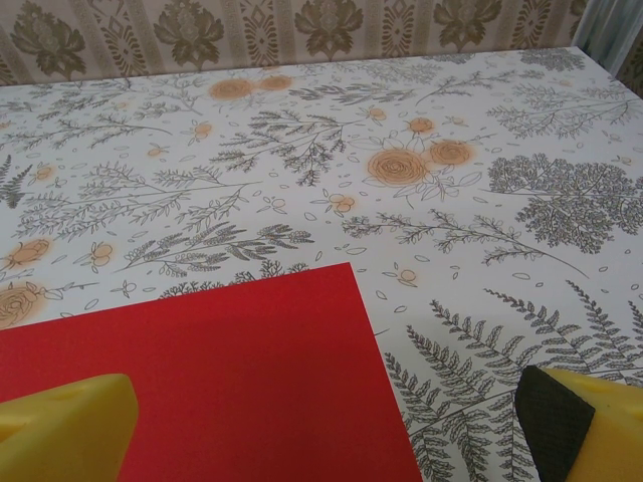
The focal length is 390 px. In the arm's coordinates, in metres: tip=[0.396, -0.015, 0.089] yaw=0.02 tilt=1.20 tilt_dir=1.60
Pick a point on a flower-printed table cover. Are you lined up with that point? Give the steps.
Flower-printed table cover: at (474, 181)
Where the gripper would land if lowered straight down: (337, 472)
Gap right in the image ≈ 0.096 m
Gap up in the image ≈ 0.166 m
Image right, in the arm's axes = (cos(yaw), sin(yaw)) = (cos(0.02), sin(0.02)) = (1.000, 0.020)
Image up, in the arm's axes = (-sin(yaw), cos(yaw)) = (-0.020, 1.000)
Move = gap right × image right + gap up × image up = 0.096 × (1.000, 0.020) + 0.166 × (-0.020, 1.000) = (0.093, 0.168) m
Target = tip + move = (0.396, -0.015) + (0.093, 0.168) = (0.489, 0.153) m
Length of the move = √(0.093² + 0.168²) = 0.192 m
Lined up (within 0.02 m)? 0.192 ≥ 0.02, so no
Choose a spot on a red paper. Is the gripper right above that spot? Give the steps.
Red paper: at (259, 379)
Where the gripper would land if lowered straight down: (337, 472)
Gap right in the image ≈ -0.033 m
Gap up in the image ≈ 0.038 m
Image right, in the arm's axes = (cos(yaw), sin(yaw)) = (cos(0.02), sin(0.02)) = (1.000, 0.020)
Image up, in the arm's axes = (-sin(yaw), cos(yaw)) = (-0.020, 1.000)
Move = gap right × image right + gap up × image up = -0.033 × (1.000, 0.020) + 0.038 × (-0.020, 1.000) = (-0.034, 0.037) m
Target = tip + move = (0.396, -0.015) + (-0.034, 0.037) = (0.362, 0.022) m
Length of the move = √((-0.034)² + 0.037²) = 0.050 m
Lined up (within 0.02 m)? 0.050 ≥ 0.02, so no
